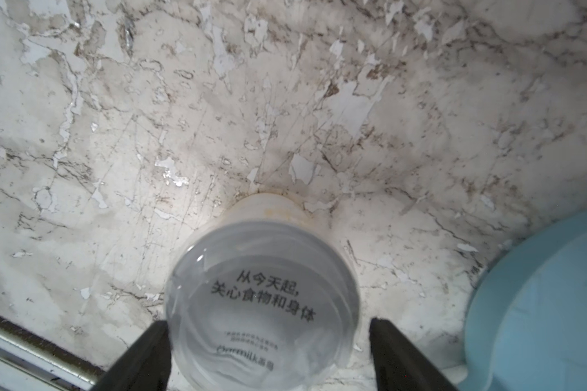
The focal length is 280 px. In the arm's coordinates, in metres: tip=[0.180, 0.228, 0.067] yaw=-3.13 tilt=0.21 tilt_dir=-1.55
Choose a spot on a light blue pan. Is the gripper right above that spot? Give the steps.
Light blue pan: pixel (566, 321)
Going straight down, the gripper lands at: (265, 248)
Gap right in the image ≈ 0.178 m
Gap up in the image ≈ -0.040 m
Image right, in the arm's axes = (cos(yaw), sin(yaw)) = (cos(-3.13), sin(-3.13)) = (-1.000, -0.012)
Image up, in the arm's axes = (-sin(yaw), cos(yaw)) = (0.012, -1.000)
Move = gap right * image right + gap up * image up = 0.178 * (-1.000, -0.012) + (-0.040) * (0.012, -1.000) = (-0.178, 0.038) m
Goal = tip + move = (0.180, 0.228) + (-0.178, 0.038) = (0.002, 0.266) m
Distance to move = sqrt((-0.178)^2 + 0.038^2) = 0.182 m
Lined up (within 0.02 m)? 0.182 >= 0.02, so no
